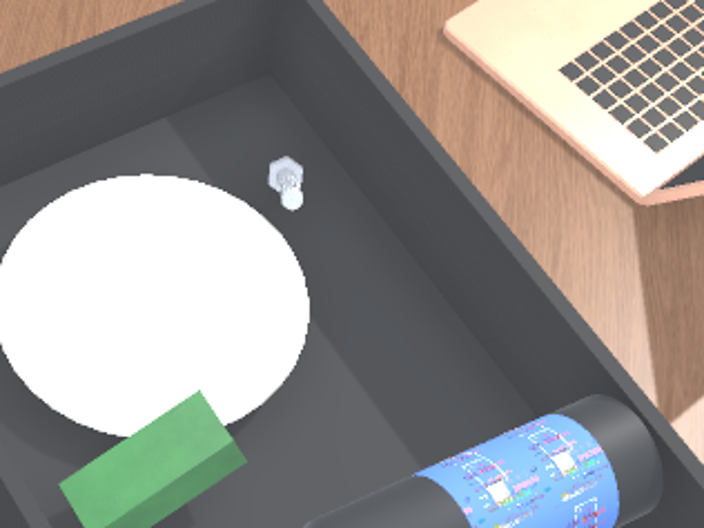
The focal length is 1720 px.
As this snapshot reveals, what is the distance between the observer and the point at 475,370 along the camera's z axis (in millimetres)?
1289

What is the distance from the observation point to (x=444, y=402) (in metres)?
1.270

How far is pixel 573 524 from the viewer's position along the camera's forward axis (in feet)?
3.634

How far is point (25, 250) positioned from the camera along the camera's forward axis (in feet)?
4.171

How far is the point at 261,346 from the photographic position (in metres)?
1.262

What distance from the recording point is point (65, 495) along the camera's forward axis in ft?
3.759

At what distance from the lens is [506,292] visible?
123.8cm

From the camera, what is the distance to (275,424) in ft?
4.068

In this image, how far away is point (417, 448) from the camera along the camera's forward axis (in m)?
1.245
